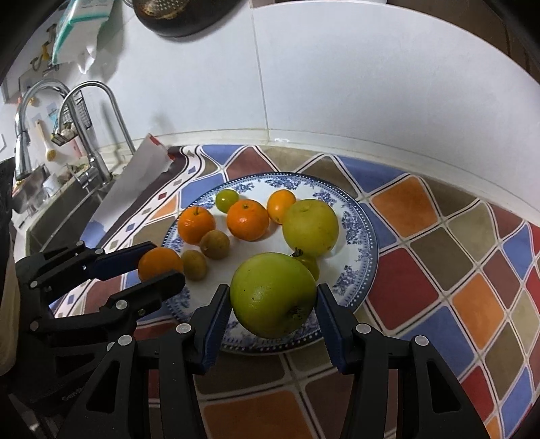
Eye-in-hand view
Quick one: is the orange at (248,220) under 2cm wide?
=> No
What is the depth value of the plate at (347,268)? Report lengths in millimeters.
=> 167mm
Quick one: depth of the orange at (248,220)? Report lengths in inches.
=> 7.6in
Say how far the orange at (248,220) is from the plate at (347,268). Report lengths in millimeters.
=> 99mm
